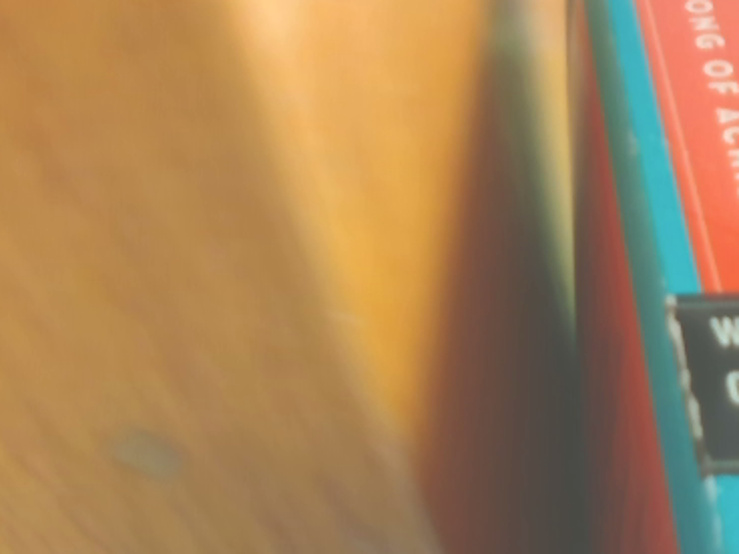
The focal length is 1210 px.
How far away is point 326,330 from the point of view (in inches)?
4.15

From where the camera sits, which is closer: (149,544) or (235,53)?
(235,53)

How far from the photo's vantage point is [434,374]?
130mm

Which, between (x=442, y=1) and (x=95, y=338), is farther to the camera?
(x=442, y=1)

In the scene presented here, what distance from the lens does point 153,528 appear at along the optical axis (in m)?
0.131

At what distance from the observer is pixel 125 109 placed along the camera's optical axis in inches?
3.71

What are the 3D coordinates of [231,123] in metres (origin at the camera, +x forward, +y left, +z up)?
(0.093, 0.010, 0.012)

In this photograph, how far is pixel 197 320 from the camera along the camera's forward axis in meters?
0.107

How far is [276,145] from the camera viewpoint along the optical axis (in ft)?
0.314

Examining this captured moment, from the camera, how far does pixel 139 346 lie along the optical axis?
0.363 feet

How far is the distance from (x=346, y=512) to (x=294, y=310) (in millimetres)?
28

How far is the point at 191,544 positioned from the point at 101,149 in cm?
5.3

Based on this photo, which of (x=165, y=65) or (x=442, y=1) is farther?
(x=442, y=1)

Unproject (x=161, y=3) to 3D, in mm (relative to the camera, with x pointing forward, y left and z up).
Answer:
(88, 15, 19)

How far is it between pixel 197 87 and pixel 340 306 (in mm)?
23

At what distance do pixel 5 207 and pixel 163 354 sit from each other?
0.019 metres

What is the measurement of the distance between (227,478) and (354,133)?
37 millimetres

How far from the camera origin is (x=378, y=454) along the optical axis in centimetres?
11.5

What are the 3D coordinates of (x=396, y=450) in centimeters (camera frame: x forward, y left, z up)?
(11.5, -0.3, -1.7)

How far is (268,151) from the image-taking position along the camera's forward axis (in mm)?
96
